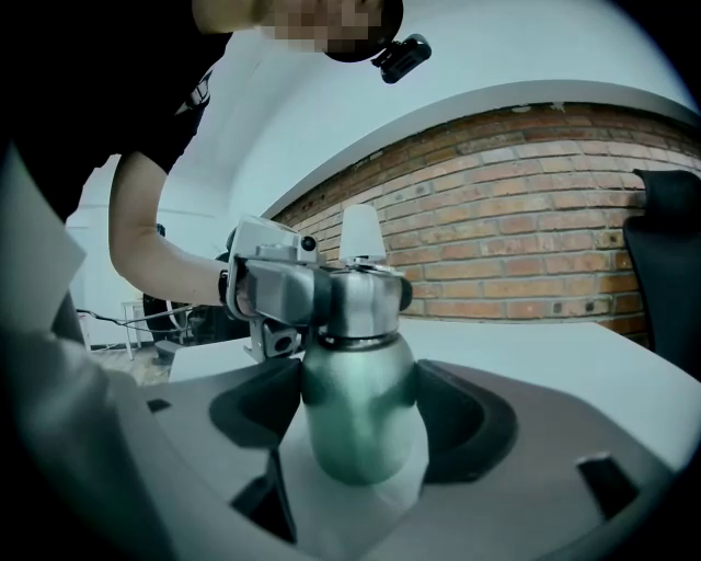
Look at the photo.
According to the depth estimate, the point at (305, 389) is 0.076 m from the camera.
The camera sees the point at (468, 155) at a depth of 0.405 m.
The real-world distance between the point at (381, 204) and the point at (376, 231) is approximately 0.203 m.
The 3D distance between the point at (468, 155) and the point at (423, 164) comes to 0.163 m.
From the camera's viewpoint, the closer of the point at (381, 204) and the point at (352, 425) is the point at (352, 425).
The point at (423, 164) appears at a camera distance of 0.510 m.
